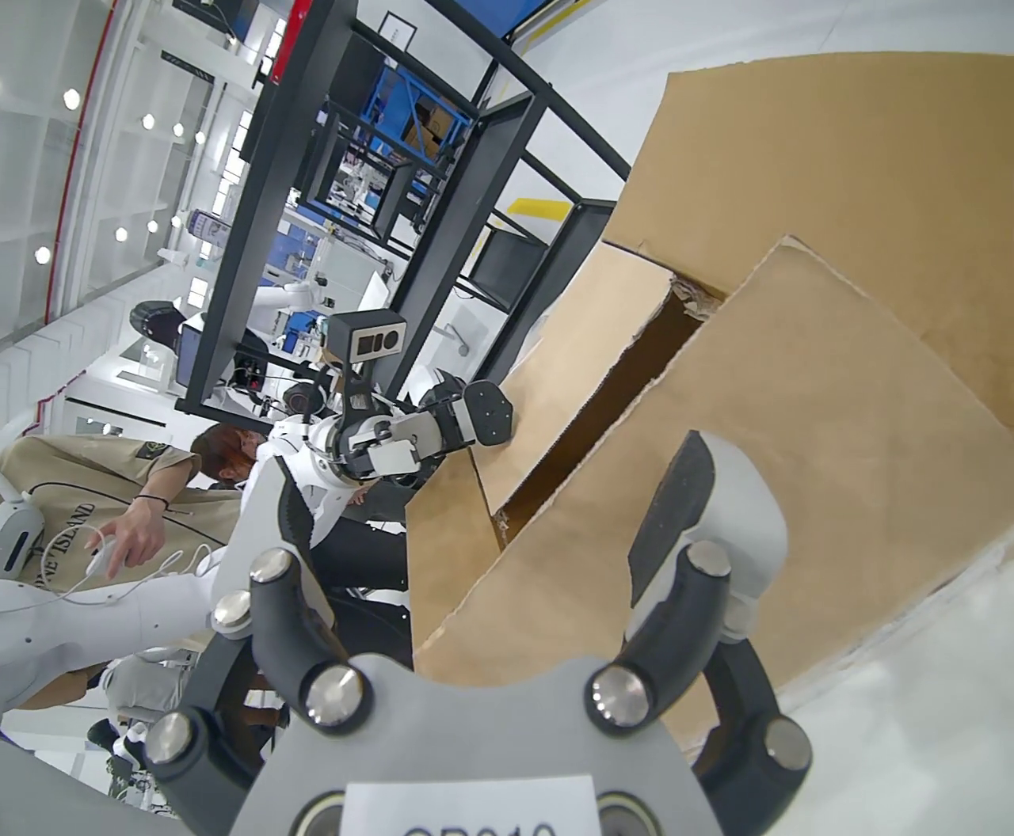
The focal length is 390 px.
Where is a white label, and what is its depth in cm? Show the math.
Pixel: (472, 807)
Opposite edges: (344, 805), (596, 805)
Size in pixels = 596 - 344 = 252 px
True size ~ 3.3 cm
Distance from the camera = focal length * true size / size in pixels = 390 * 3.3 / 252 = 5.1 cm
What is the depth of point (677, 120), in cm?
25.4
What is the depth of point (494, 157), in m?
0.693
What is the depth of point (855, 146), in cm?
15.4
